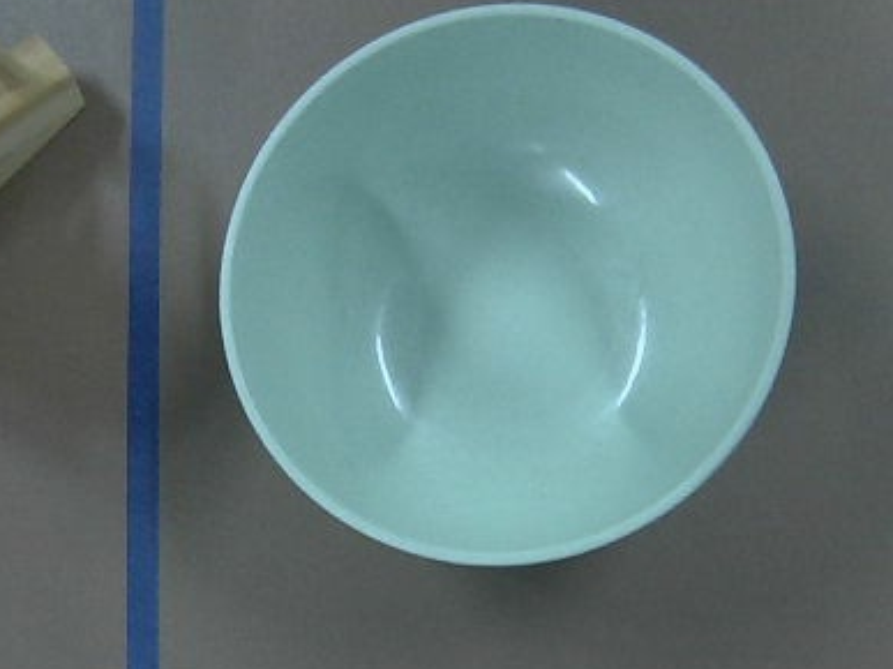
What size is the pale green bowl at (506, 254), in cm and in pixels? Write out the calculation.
Real size: about 13.3 cm
Opposite edges: (222, 284), (792, 284)
Size in the image = 792 - 222 = 570 px
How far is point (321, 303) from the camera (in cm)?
28.9
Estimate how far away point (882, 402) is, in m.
0.29
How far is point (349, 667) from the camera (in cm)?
30.8
